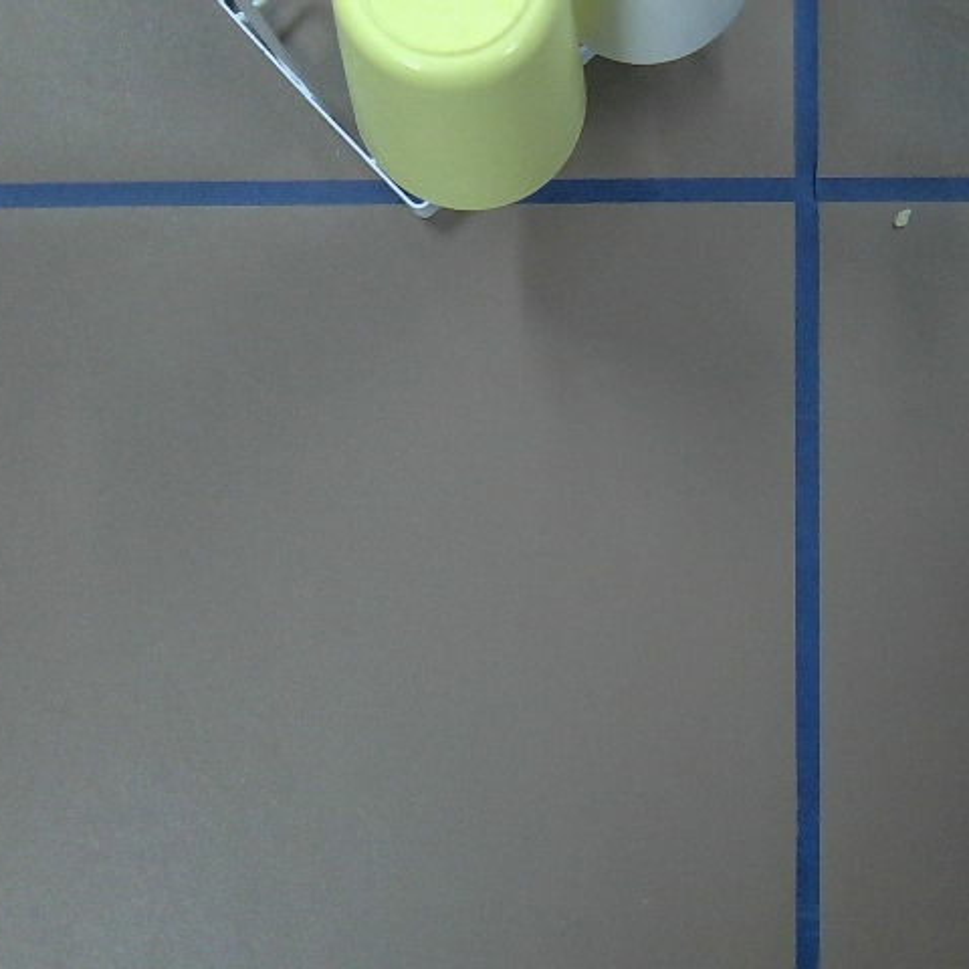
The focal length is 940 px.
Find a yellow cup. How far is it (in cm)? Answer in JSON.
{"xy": [469, 95], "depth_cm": 23.6}
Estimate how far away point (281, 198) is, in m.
0.385
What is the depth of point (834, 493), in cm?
39.0
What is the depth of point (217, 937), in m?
0.394
